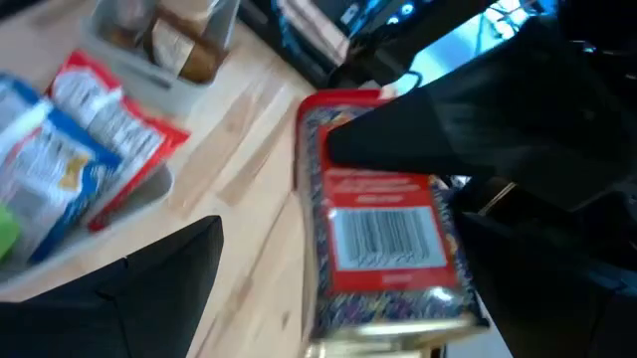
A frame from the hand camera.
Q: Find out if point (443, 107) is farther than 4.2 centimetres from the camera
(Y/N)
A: Y
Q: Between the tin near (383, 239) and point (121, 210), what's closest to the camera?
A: The tin near (383, 239) is nearer.
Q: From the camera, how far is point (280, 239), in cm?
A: It's about 44.7 centimetres away.
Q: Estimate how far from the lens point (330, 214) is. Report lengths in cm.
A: About 9.3 centimetres.
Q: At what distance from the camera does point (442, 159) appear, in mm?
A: Roughly 97 millimetres.
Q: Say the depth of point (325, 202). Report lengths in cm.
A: It's 9.5 centimetres away.
